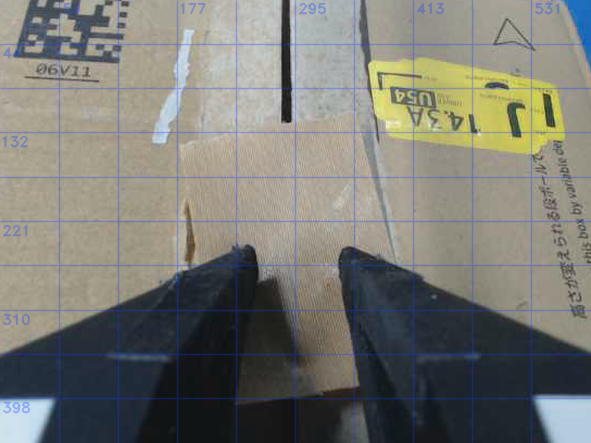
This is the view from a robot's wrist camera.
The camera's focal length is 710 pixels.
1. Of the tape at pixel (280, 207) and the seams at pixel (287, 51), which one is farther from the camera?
The seams lies farther out.
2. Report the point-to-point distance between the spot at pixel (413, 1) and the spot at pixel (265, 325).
Somewhere around 124mm.
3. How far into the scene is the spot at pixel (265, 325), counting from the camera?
Looks like 172mm.
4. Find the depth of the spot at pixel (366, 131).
Somewhere near 200mm.
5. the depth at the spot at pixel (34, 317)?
Approximately 160mm.
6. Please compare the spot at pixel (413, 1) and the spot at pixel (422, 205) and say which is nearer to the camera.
The spot at pixel (422, 205).
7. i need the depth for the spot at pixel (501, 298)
Its depth is about 178mm.
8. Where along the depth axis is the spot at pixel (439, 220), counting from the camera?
Roughly 188mm.
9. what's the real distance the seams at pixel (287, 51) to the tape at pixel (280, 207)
Approximately 59mm.
